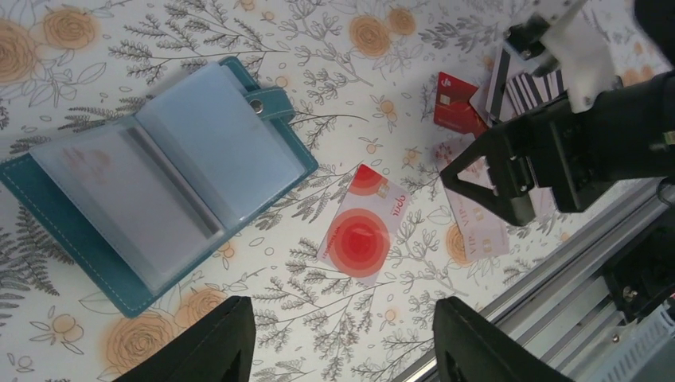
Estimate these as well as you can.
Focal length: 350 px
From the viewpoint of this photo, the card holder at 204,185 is 8.9in away.
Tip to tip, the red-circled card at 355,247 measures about 3.3in.
